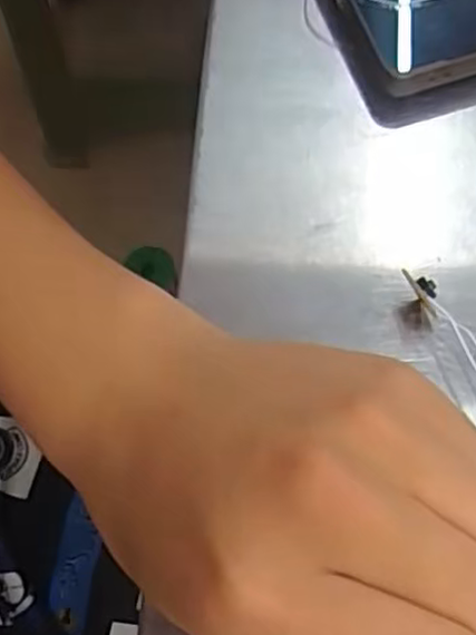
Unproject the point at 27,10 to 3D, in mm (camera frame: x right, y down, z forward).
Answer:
(-290, -425, 1109)

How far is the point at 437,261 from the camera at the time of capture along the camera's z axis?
24.8cm

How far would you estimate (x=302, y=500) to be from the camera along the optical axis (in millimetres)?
145

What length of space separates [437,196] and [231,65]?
0.094 meters

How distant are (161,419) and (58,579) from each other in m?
0.196

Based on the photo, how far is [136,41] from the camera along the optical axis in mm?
1266

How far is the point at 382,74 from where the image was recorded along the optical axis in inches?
10.73

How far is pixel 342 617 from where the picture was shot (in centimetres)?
13.9

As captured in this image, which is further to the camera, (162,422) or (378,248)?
(378,248)

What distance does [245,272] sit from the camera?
25.9 centimetres

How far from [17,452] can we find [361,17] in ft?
0.781

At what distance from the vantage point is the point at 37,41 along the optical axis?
115.6 cm

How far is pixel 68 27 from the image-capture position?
1268 mm

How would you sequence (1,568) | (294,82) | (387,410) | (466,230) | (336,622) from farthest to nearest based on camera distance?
(1,568)
(294,82)
(466,230)
(387,410)
(336,622)

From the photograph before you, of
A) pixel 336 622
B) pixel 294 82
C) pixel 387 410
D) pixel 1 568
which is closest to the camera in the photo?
pixel 336 622

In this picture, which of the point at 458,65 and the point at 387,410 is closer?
the point at 387,410

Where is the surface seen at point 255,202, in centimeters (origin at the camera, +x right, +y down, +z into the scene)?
(0.7, -4.0, 26.6)

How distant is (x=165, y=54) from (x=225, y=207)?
105.9 cm

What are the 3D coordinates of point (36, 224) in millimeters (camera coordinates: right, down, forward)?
(-64, -29, 247)

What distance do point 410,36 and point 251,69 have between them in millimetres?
64

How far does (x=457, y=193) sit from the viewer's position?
10.13 inches

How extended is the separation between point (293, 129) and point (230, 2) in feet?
0.200

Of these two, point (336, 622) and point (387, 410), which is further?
point (387, 410)
